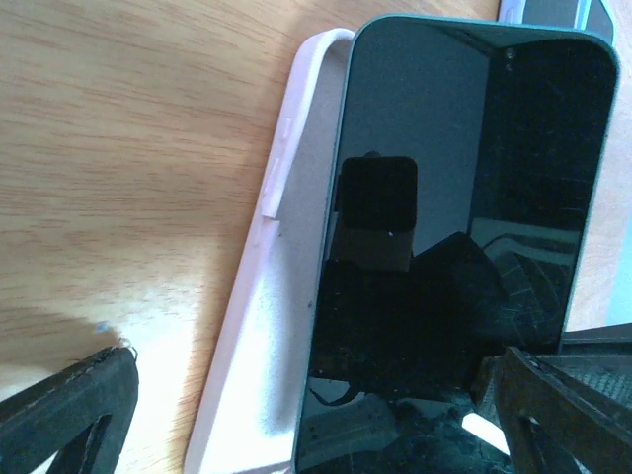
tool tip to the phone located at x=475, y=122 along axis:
3.5 cm
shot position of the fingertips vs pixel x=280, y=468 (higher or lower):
higher
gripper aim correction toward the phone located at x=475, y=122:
4.2 cm right; 5.4 cm up
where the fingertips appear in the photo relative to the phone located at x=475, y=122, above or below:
below
